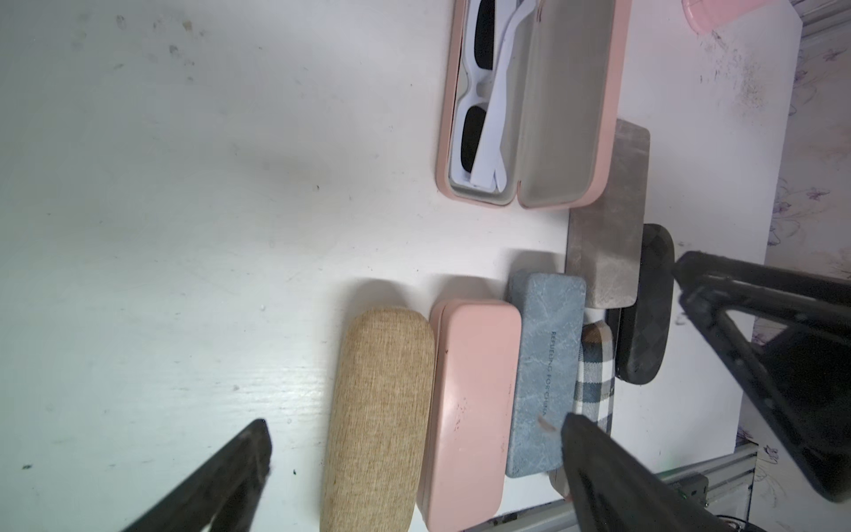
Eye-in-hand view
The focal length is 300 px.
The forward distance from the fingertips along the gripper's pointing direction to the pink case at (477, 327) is 0.111 m.
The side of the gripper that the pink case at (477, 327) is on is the right.
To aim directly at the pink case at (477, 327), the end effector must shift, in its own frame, down.
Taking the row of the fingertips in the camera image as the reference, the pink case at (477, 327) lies above it.
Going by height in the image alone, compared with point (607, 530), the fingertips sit higher.
